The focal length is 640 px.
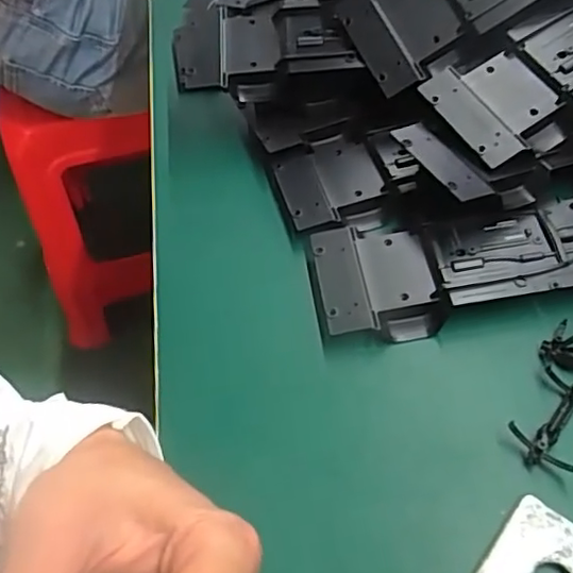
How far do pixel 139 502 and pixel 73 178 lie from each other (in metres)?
1.452

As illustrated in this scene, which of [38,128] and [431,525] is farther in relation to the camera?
[38,128]

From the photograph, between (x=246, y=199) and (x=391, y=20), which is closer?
(x=391, y=20)

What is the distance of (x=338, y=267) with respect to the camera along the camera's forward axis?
0.368 meters

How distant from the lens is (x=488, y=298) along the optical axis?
339mm

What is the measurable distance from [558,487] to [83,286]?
100.6cm

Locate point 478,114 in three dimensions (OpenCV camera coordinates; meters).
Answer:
(0.115, -0.103, 0.372)

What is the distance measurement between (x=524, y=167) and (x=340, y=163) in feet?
0.385

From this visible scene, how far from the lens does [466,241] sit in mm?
362

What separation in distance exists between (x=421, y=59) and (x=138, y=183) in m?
1.248

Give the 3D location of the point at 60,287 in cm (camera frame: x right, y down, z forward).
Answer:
(-39.3, 0.1, 115.5)

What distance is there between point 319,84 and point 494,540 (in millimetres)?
294

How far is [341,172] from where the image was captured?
413 mm

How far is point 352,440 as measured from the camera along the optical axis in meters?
0.315

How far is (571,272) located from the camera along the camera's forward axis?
1.124 ft

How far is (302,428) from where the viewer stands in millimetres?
330

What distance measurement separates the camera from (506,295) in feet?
1.117

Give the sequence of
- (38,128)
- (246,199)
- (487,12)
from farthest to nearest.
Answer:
1. (38,128)
2. (246,199)
3. (487,12)

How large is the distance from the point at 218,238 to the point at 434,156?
19.7 cm

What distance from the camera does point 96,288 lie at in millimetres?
1182

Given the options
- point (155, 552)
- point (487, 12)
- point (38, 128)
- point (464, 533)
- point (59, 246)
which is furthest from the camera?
point (59, 246)

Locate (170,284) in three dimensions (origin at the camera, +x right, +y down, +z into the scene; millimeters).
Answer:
(-92, -2, 524)

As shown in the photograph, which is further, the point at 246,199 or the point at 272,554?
the point at 246,199
